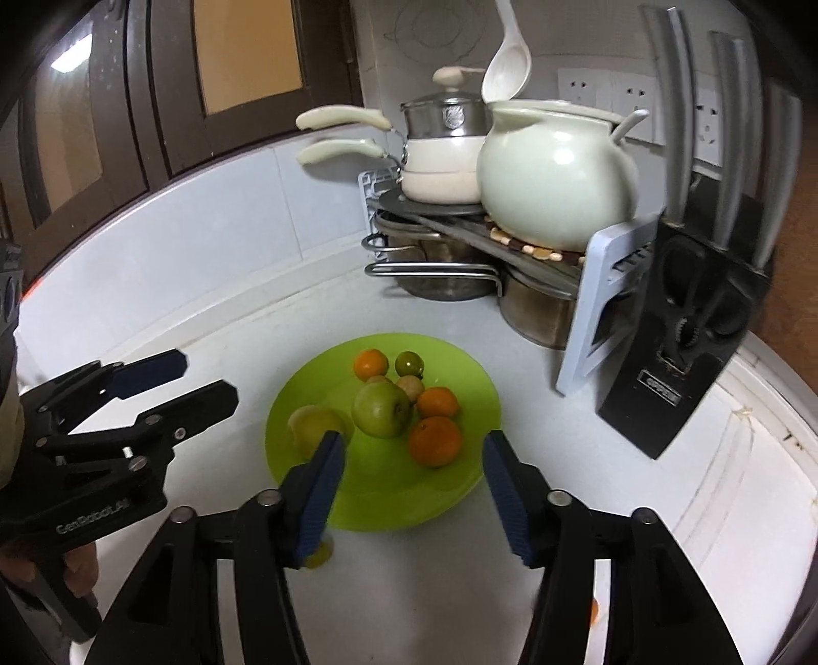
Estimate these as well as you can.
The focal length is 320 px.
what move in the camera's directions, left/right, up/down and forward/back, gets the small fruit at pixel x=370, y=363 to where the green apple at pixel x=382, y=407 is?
0.017 meters right / 0.033 meters down / 0.062 meters back.
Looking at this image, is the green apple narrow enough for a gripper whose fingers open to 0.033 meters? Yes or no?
No.
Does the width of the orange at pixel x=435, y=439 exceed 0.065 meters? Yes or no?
No.
